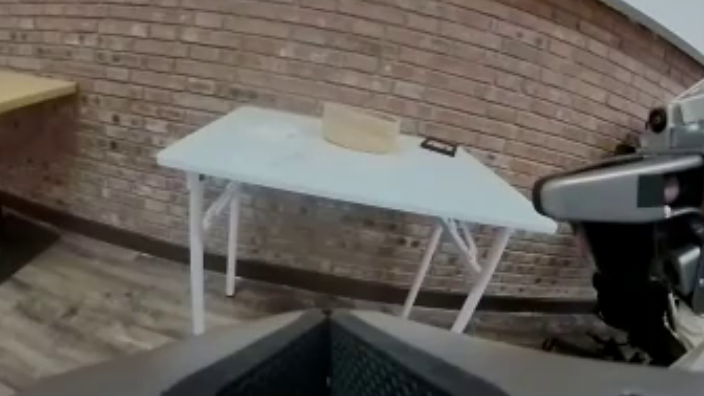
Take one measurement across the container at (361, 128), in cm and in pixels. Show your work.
Real span ≈ 21.0 cm
Edges: (322, 122), (400, 138)
Apparent span = √((400 − 322)² + (138 − 122)²) = 80 px
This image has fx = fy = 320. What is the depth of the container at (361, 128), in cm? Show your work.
Depth = focal length × real span / apparent span = 320 × 21.0 / 80 = 84.0 cm
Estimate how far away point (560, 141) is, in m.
1.13
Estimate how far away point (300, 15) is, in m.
1.02
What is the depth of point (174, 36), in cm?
104.1
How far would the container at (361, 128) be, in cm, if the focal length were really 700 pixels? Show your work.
Depth = focal length × real span / apparent span = 700 × 21.0 / 80 = 183.8 cm
